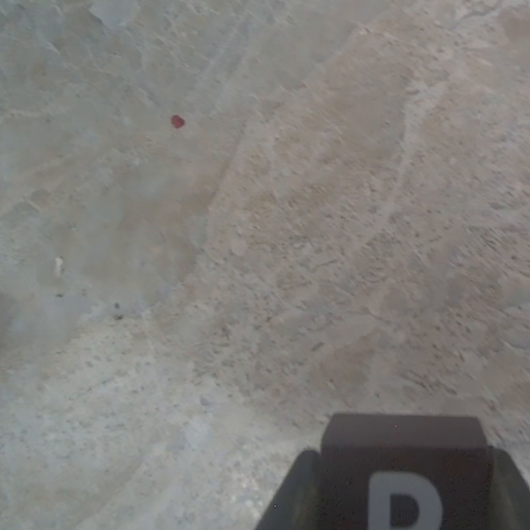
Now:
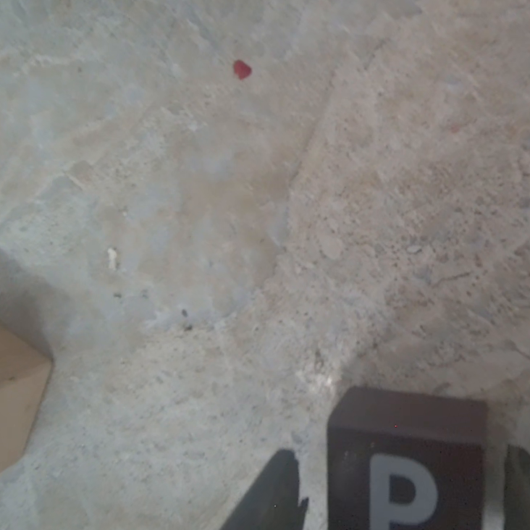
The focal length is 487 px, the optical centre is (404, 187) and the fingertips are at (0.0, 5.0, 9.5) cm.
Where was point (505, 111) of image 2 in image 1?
[359, 149]
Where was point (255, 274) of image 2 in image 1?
[178, 271]
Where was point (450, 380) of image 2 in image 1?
[323, 341]
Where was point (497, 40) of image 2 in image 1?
[354, 105]
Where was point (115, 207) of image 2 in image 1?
[65, 224]
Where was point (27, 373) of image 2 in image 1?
out of view
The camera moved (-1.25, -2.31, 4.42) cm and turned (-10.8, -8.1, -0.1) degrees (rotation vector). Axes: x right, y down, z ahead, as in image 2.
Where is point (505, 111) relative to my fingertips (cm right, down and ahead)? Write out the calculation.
In image 1: (359, 149)
Lens distortion: small
With the camera's turn undone = (359, 149) rotated by (10.8, 8.1, 0.1) degrees = (428, 54)
Shift in x = 428 - 505 = -77 px
Pixels from centre = 428 - 404 = 24 px
Depth = (focal length × move right - pixels from centre × move ahead) / shift = (487 × (-1.25) - 24 × 4.42) / (-77) = (-608.75 - 106.08) / (-77) = -714.83 / (-77) = 9.3 cm
Right of the camera = (x - centre x) × depth / focal length = (505 - 404) × 9.3 / 487 = 1.9 cm
Down from the camera = (y - centre y) × depth / focal length = (111 - 187) × 9.3 / 487 = -1.5 cm
From the fingertips = (right, down, depth) - fingertips = (1.9, -1.5, 9.3) - (0.0, 5.0, 9.5) = (1.9, -6.5, -0.2) cm
If I closed now, would that point be between the fingertips? no
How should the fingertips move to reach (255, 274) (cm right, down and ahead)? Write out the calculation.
In image 1: (178, 271)
Lens distortion: small
With the camera's turn undone = (178, 271) rotated by (10.8, 8.1, 0.1) degrees = (260, 176)
Shift in y = 176 - 274 = -98 px
Pixels from centre = 176 - 187 = -11 px
Depth = (focal length × move down - pixels from centre × move ahead) / shift = (487 × (-2.31) - (-11) × 4.42) / (-98) = (-1124.97 - (-48.62)) / (-98) = -1076.35 / (-98) = 11.0 cm
Right of the camera ≈ -3.3 cm
Down from the camera ≈ 1.8 cm
From the fingertips = (right, down, depth) - fingertips = (-3.3, 1.8, 11.0) - (0.0, 5.0, 9.5) = (-3.3, -3.2, 1.5) cm
If I closed now, would that point be between the fingertips? no
